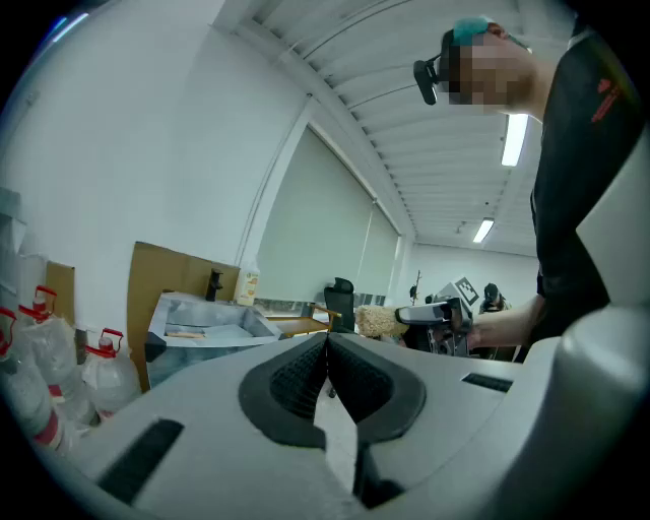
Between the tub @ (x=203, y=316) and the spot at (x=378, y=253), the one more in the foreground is the tub @ (x=203, y=316).
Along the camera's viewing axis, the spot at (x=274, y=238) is 1.3 metres out.
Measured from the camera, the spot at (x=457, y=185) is 2.0 metres away.
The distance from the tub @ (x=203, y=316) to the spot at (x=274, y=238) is 0.8 metres.
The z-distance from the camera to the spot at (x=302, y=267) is 1.6 metres.
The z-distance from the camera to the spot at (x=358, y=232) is 2.3 metres.
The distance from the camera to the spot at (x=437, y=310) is 0.2 metres.
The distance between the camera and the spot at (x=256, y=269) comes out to 0.9 metres.
